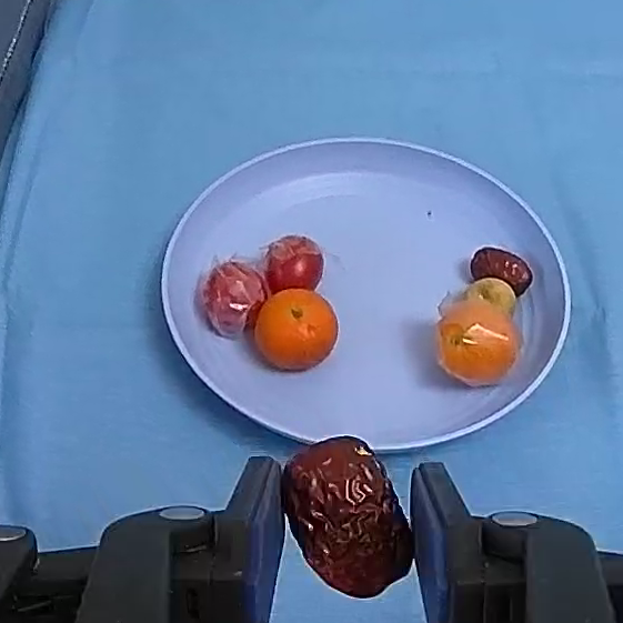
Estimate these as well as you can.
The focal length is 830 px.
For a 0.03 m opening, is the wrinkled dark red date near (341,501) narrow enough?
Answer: Yes.
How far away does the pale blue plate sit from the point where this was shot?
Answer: 0.464 m.
